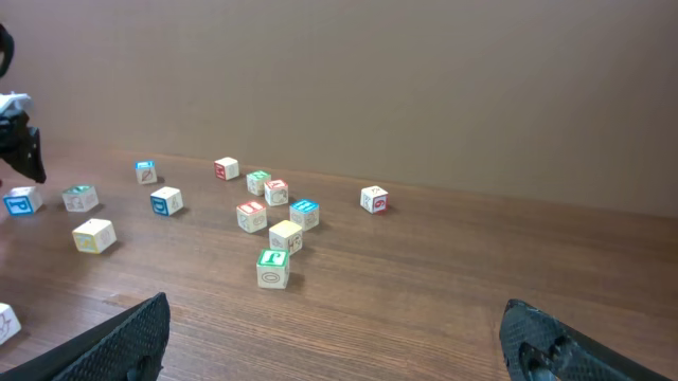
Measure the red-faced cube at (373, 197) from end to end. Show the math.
Real size ≈ 4.0 cm
Edge pixels: (373, 186), (373, 213)
Size in pixels = 213 - 186 = 27 px
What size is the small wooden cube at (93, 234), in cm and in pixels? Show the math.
Real size ≈ 4.1 cm
Edge pixels: (89, 221), (100, 252)
Size in pixels = sqrt((100 - 89)^2 + (252 - 221)^2) = 33 px
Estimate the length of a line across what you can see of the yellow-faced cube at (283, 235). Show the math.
Real size ≈ 4.2 cm
Edge pixels: (269, 230), (302, 242)
Size in pixels = sqrt((302 - 269)^2 + (242 - 230)^2) = 35 px
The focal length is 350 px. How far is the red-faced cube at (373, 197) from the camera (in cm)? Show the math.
Depth = focal length * real size / size in pixels = 350 * 4.0 / 27 = 51.9 cm
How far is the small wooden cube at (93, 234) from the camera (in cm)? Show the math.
Depth = focal length * real size / size in pixels = 350 * 4.1 / 33 = 43.5 cm
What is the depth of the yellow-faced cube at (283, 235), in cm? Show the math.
Depth = focal length * real size / size in pixels = 350 * 4.2 / 35 = 42.0 cm
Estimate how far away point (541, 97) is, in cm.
51.5
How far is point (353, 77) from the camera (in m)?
0.571
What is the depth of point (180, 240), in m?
0.441
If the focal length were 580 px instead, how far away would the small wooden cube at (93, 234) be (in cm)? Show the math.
Depth = focal length * real size / size in pixels = 580 * 4.1 / 33 = 72.1 cm
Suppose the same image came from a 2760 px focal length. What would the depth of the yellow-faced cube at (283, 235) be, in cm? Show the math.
Depth = focal length * real size / size in pixels = 2760 * 4.2 / 35 = 331.2 cm
